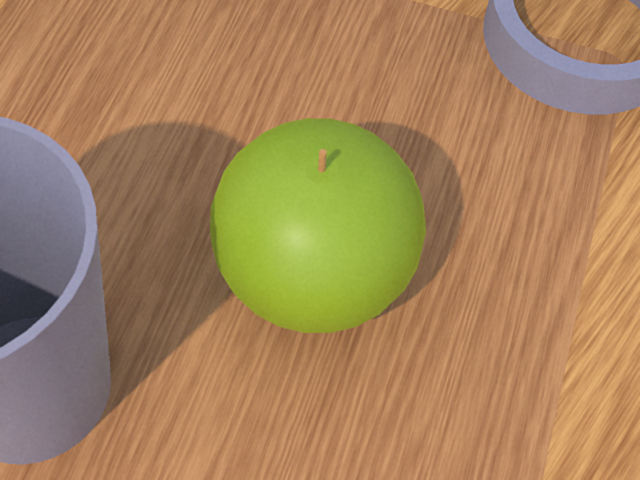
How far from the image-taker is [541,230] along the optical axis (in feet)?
1.32

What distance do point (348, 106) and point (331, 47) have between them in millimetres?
36

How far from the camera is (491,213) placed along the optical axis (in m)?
0.41

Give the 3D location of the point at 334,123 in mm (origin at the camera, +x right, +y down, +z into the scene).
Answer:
(5, -42, 342)

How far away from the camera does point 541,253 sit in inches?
15.59

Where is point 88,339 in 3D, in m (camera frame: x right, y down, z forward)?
(-0.071, 0.030, 0.288)

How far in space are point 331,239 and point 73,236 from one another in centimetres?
8.4

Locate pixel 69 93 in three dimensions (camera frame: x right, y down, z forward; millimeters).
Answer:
(-114, -66, 429)

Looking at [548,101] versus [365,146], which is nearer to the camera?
[365,146]

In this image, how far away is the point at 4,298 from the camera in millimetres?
354

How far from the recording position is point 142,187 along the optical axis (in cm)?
40.5

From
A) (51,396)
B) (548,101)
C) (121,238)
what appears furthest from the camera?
(548,101)

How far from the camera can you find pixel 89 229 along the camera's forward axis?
0.867 feet

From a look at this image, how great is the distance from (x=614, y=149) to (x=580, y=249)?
57mm

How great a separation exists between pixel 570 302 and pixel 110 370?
0.607 ft

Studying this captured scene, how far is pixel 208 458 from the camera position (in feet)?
1.14

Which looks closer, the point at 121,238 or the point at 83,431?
the point at 83,431

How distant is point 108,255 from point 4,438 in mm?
102

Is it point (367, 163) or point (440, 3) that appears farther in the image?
point (440, 3)

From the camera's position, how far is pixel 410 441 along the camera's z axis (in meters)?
0.35

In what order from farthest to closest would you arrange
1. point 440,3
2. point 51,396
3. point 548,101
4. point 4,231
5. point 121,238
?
1. point 440,3
2. point 548,101
3. point 121,238
4. point 4,231
5. point 51,396

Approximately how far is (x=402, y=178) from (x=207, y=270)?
97 millimetres

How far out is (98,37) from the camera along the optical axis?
1.464 ft
